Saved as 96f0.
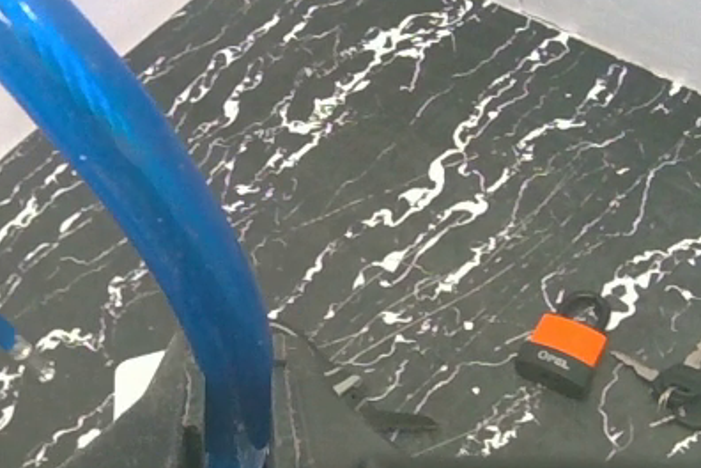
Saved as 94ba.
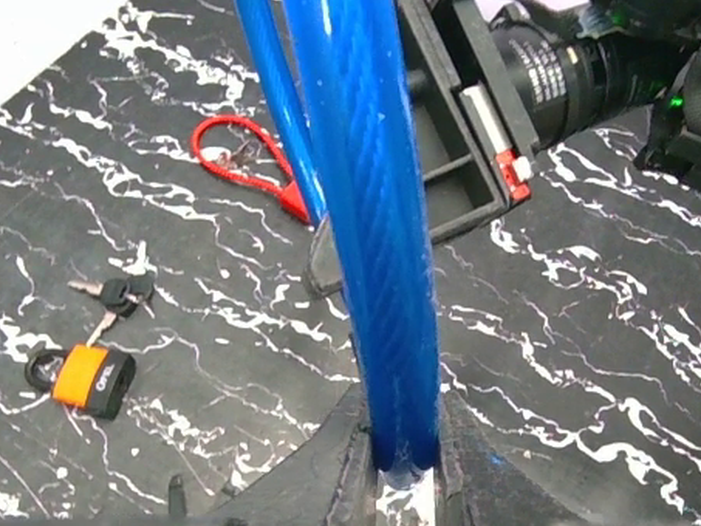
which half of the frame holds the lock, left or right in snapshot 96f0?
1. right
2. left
1
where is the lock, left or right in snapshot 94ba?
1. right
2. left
2
